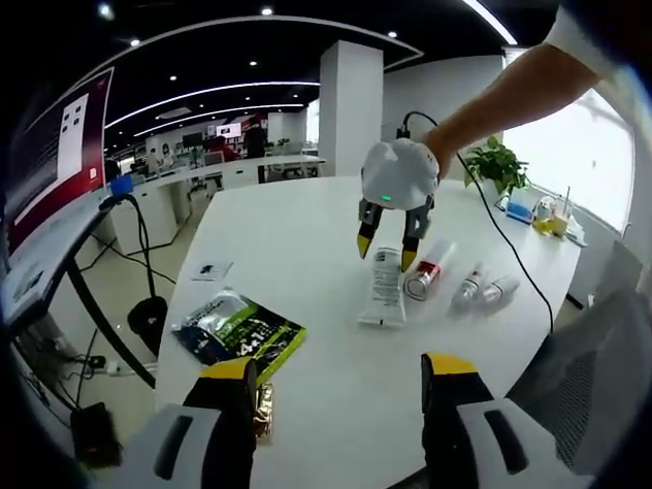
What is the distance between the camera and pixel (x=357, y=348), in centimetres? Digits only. 21.7
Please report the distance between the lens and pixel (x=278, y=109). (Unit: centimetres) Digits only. 533.8
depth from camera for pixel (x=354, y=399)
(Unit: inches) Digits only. 6.3
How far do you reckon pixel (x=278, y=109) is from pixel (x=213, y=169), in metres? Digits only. 4.319
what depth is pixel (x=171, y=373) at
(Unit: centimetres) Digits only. 16.6
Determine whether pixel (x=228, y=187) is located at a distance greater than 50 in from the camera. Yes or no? yes
